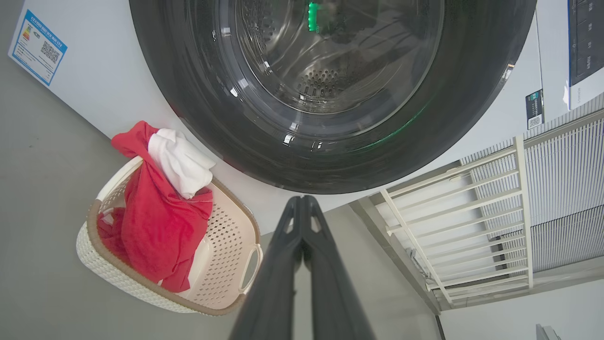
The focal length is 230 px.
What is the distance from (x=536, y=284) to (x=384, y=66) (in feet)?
7.610

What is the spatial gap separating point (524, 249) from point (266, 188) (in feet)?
6.372

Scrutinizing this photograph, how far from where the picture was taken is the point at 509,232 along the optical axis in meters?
1.492

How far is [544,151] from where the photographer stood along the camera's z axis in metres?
1.145

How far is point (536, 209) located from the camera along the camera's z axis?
53.26 inches

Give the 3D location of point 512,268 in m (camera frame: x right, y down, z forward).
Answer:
(1.551, 0.650, 1.630)

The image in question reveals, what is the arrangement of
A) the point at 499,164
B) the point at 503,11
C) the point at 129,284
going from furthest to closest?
the point at 499,164 → the point at 129,284 → the point at 503,11

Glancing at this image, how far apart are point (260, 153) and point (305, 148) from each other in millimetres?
87

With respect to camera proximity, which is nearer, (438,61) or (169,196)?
(438,61)

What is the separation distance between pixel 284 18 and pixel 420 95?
0.791 ft

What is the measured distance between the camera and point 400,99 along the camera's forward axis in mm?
370

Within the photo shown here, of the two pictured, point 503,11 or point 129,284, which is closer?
point 503,11

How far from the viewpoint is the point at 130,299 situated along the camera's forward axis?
0.405m

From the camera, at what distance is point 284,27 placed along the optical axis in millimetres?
358

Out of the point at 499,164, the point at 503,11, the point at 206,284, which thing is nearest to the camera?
the point at 503,11

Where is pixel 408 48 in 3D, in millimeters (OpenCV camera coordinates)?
(160, -199, 339)

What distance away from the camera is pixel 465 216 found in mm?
1553

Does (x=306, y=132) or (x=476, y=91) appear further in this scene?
(x=306, y=132)

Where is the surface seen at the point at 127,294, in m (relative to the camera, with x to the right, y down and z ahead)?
(-0.317, 0.207, 0.404)

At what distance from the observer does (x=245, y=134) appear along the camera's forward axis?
43.7 centimetres

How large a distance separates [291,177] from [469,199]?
1517 millimetres

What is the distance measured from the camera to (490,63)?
28.5 cm

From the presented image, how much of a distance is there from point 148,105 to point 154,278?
335 mm
